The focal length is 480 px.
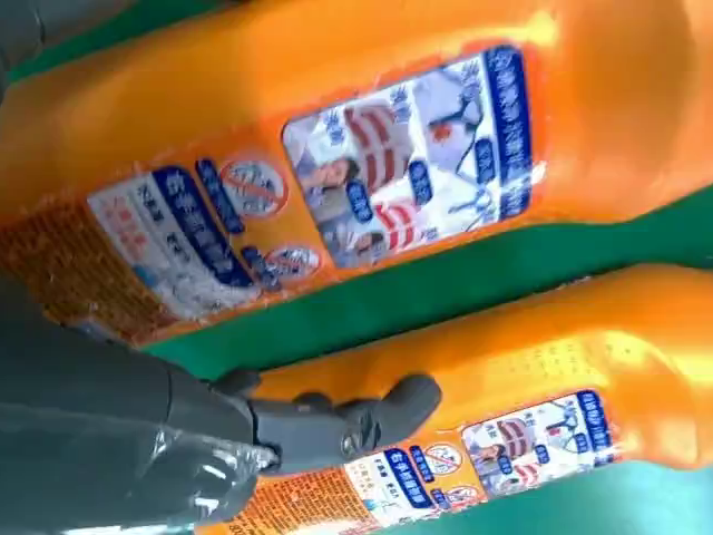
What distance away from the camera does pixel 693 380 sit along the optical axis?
0.729ft

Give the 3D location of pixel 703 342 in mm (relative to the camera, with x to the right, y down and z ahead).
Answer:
(153, 33, 224)

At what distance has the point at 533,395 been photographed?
23.6 centimetres

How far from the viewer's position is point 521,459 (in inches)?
9.79

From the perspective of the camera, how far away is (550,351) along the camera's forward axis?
9.30 inches

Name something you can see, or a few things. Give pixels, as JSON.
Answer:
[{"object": "orange bottles", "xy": [314, 167]}]

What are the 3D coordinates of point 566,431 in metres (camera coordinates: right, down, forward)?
(0.102, 0.081, 0.243)

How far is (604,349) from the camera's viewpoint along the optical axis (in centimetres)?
23.3

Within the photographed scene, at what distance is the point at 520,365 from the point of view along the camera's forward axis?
0.236 m

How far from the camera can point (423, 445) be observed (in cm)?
24.3

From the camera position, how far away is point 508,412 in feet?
0.780
